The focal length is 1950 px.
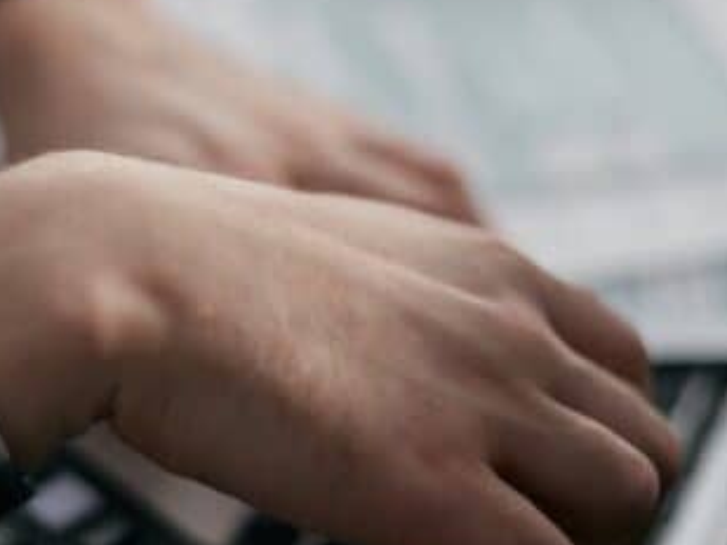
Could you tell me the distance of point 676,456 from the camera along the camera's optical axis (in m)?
0.48

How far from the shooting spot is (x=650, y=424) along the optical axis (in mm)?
476

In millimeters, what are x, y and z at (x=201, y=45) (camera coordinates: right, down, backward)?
(-55, -77, -665)

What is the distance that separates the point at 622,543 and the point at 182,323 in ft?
0.40

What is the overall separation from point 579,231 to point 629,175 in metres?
0.04

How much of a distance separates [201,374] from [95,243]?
4 cm

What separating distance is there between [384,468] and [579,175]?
0.30 m

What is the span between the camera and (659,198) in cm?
71

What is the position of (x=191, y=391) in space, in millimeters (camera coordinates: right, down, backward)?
(-38, 26, -432)

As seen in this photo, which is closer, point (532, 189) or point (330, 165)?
point (330, 165)

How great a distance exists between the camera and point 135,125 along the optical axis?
0.61 m

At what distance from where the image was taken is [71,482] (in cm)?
54

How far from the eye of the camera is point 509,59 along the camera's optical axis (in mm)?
773

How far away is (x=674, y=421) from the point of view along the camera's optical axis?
0.60m

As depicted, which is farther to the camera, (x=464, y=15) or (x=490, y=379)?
(x=464, y=15)

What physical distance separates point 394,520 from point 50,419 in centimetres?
8

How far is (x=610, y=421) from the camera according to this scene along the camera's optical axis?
1.54 ft

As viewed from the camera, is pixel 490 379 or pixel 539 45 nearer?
pixel 490 379

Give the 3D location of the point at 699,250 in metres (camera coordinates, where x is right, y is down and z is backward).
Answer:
(0.12, -0.01, -0.68)

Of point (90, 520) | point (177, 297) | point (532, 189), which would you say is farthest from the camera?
point (532, 189)

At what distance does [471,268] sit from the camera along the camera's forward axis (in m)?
0.48

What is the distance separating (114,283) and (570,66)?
14.9 inches

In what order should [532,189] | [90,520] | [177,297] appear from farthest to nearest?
[532,189] > [90,520] > [177,297]
